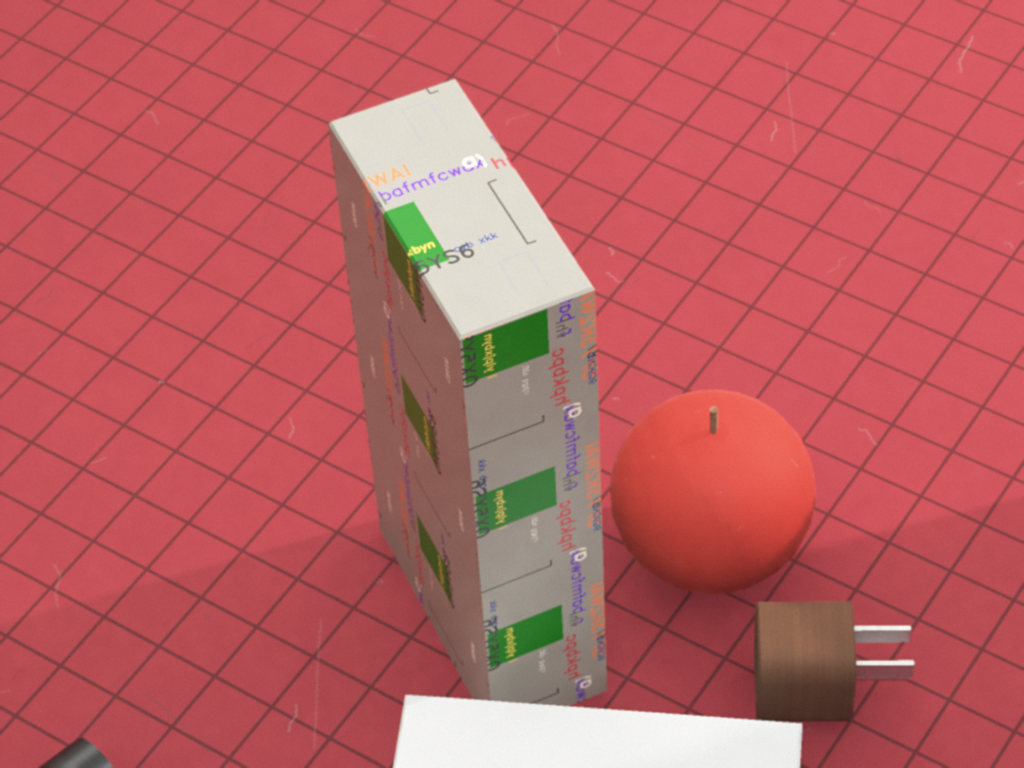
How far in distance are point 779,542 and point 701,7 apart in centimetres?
28.5

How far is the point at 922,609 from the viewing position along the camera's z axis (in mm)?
869

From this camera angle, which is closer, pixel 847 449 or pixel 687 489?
pixel 687 489

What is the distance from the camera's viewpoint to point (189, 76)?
41.07 inches

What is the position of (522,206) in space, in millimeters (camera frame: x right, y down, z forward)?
(3, -47, 735)

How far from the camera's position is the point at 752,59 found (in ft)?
3.40

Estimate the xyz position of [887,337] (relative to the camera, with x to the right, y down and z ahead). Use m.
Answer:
(0.127, -0.016, 0.943)

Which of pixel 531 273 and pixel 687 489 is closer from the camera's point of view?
pixel 531 273

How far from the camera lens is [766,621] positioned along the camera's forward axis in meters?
0.83

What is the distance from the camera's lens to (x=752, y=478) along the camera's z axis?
836mm

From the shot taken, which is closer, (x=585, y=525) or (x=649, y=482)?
(x=585, y=525)

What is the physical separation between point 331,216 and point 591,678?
228 mm

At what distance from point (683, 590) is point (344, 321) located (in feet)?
0.54

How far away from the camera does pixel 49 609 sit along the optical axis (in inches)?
34.78

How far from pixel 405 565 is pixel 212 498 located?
0.244 feet

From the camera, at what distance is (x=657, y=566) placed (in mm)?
851

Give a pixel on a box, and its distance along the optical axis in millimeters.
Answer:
(476, 396), 725 millimeters

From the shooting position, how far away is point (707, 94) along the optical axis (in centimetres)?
102.5
